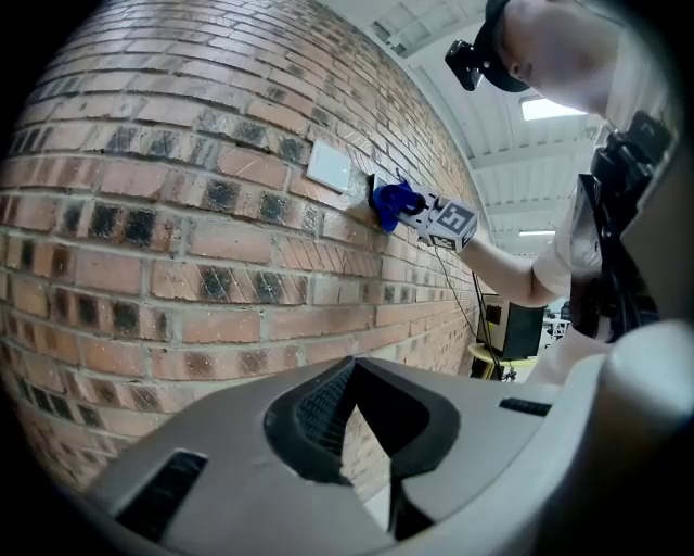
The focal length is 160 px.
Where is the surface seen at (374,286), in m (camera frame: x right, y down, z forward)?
(0.061, 0.023, 0.389)

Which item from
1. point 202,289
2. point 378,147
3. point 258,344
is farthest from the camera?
point 378,147

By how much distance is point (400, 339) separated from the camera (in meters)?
0.48

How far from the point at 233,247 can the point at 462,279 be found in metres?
1.19

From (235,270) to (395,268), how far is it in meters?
0.37

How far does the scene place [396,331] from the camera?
0.46 metres

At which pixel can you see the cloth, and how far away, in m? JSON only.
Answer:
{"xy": [389, 200], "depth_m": 0.307}

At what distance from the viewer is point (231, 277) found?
0.657ft

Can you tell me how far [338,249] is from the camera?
317 millimetres

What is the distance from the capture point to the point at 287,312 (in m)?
0.26

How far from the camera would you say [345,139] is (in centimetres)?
31.5

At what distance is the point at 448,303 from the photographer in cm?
77.6

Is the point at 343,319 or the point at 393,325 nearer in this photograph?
the point at 343,319

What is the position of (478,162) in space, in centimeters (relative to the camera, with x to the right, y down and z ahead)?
(173.3, -152.8, 158.2)

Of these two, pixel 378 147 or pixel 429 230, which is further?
pixel 378 147

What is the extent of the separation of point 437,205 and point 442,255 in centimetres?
48.3

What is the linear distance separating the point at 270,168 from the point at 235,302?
0.705 ft

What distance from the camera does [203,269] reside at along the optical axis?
0.17 metres
